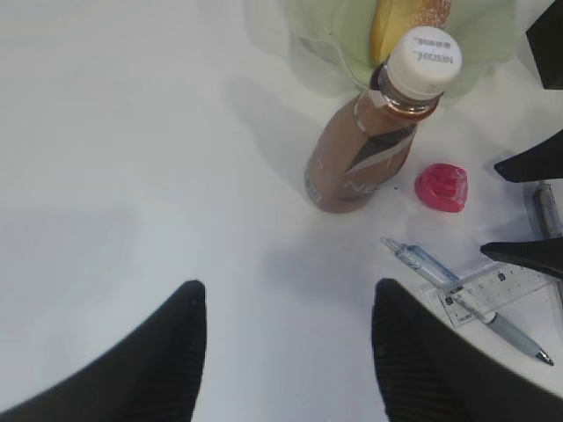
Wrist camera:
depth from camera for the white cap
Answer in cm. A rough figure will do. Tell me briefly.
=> Somewhere near 20 centimeters.
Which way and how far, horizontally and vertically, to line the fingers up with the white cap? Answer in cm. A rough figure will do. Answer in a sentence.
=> It needs 6 centimeters to the right and 6 centimeters up.
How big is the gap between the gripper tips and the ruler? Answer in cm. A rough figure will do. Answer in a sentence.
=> I'd put it at 28 centimeters.
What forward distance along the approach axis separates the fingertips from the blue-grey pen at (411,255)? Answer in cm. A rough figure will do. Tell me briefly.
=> 20 centimeters from the fingertips.
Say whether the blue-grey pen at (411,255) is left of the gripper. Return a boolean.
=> False
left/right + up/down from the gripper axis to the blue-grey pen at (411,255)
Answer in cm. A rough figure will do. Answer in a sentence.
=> Aligning the claw with the blue-grey pen at (411,255) in the end effector's frame takes 10 centimeters to the right and 9 centimeters down.
